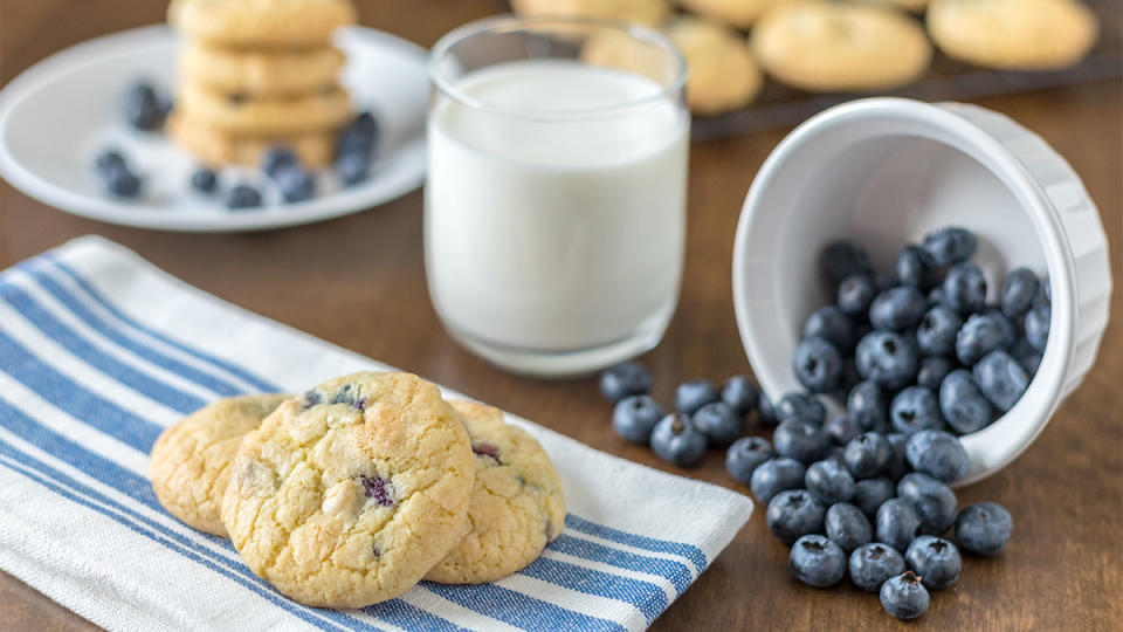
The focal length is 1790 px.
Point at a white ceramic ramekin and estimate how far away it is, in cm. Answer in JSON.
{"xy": [904, 204], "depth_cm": 45.9}
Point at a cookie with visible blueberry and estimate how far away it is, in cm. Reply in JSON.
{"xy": [351, 489], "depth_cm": 38.0}
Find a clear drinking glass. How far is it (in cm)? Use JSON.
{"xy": [555, 192], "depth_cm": 45.4}
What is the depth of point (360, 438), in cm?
38.6
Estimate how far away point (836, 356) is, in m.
0.447
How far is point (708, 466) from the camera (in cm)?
44.7
